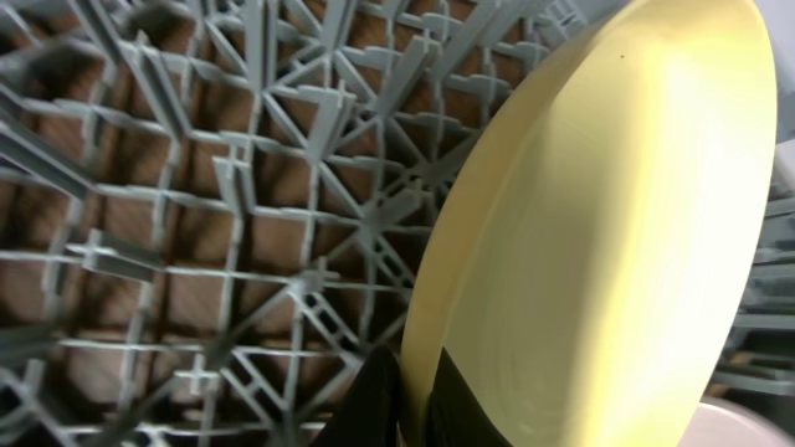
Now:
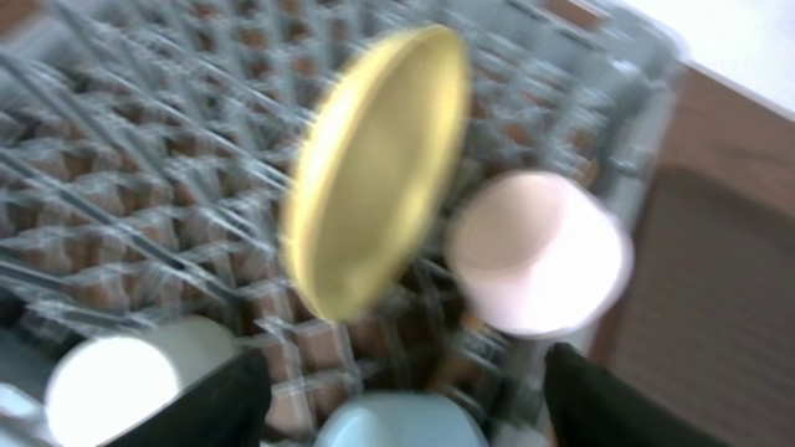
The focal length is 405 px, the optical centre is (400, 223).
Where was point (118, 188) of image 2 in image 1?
[172, 201]
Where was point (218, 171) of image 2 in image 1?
[316, 223]
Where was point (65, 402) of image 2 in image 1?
out of view
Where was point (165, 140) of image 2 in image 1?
[258, 151]
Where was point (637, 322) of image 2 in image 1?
out of view
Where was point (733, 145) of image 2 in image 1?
out of view
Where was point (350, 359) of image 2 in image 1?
out of view
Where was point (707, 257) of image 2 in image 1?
out of view
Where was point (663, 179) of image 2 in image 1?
out of view
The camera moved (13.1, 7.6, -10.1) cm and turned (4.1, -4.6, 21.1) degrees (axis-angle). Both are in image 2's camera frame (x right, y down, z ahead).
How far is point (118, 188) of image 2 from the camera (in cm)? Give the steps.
Match in image 1: (172, 201)
Lens distortion: small
Corrected for the turn = (172, 201) rotated by (-4.1, 4.6, -21.1) degrees = (223, 305)
Disparity in y = 305 - 188 = 117 px
Pixels from centre = 305 - 223 = 82 px
Depth = (focal length * move down - pixels from centre * move ahead) / disparity = (405 * 7.6 - 82 * (-10.1)) / 117 = (3078 - (-828.2)) / 117 = 3906.2 / 117 = 33.4 cm
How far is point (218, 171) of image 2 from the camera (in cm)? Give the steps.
Match in image 1: (316, 223)
Lens distortion: small
Corrected for the turn = (316, 223) rotated by (-4.1, 4.6, -21.1) degrees = (359, 275)
Disparity in x = 359 - 218 = 141 px
Pixels from centre = 359 - 400 = -41 px
Depth = (focal length * move right - pixels from centre * move ahead) / disparity = (405 * 13.1 - (-41) * (-10.1)) / 141 = (5305.5 - 414.1) / 141 = 4891.4 / 141 = 34.7 cm
